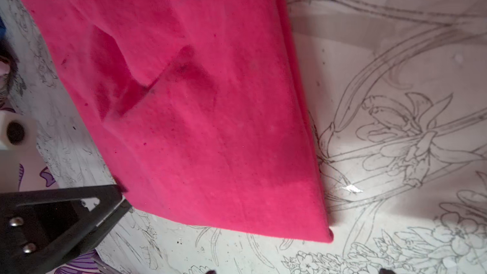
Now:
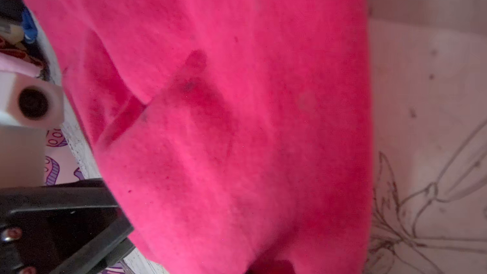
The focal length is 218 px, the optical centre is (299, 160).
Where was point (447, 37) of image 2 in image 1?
[327, 43]
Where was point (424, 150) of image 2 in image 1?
[326, 103]
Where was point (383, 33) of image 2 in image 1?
[298, 40]
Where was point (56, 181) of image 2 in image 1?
[20, 186]
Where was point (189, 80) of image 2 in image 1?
[184, 64]
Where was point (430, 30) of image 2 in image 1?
[319, 39]
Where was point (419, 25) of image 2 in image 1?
[314, 36]
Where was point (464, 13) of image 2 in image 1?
[332, 31]
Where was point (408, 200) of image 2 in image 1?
[322, 134]
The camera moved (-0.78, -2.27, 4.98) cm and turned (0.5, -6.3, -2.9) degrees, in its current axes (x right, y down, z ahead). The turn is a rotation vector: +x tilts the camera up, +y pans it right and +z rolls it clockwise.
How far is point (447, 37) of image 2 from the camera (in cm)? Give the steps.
Match in image 1: (327, 43)
Lens distortion: small, but non-square pixels can throw off triangulation
Depth by eye ≈ 5.0 cm
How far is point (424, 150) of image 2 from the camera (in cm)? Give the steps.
Match in image 1: (326, 103)
Lens distortion: small
Corrected for the turn = (326, 103) rotated by (-0.5, 6.3, 2.9) degrees = (354, 106)
Disparity in x = 354 - 424 = -70 px
Pixels from centre = 354 - 299 = 55 px
Depth = (focal length * move right - pixels from centre * move ahead) / disparity = (218 * (-0.78) - 55 * 4.98) / (-70) = (-170.04 - 273.9) / (-70) = -443.94 / (-70) = 6.3 cm
